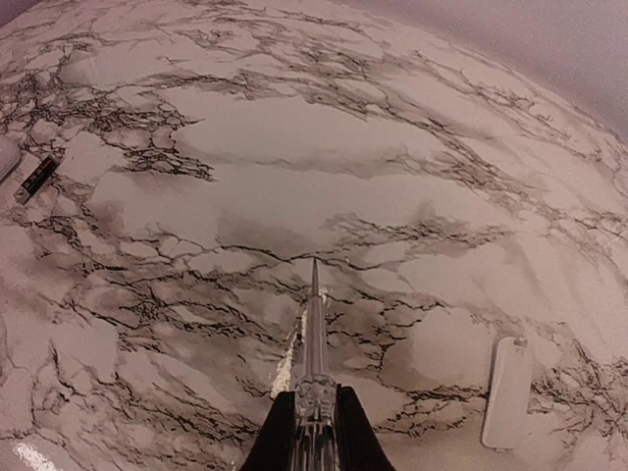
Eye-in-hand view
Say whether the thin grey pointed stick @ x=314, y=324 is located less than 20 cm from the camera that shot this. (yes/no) Yes.
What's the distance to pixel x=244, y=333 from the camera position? Around 15 cm.
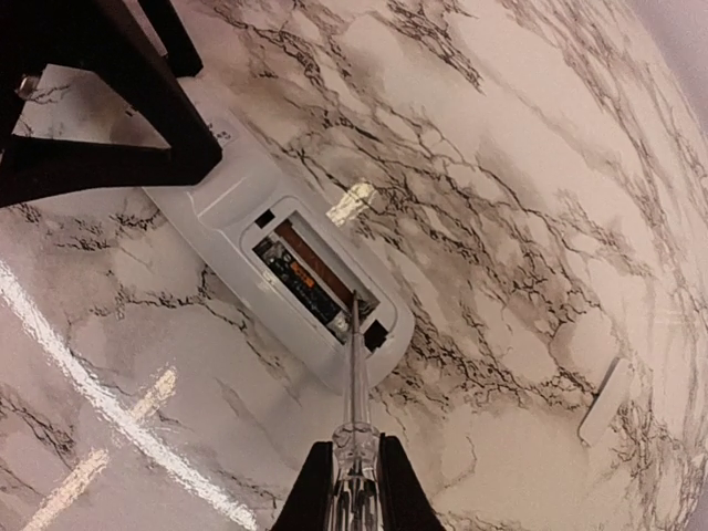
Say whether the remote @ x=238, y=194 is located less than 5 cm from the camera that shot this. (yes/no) No.
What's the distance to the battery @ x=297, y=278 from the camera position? Around 13 cm.
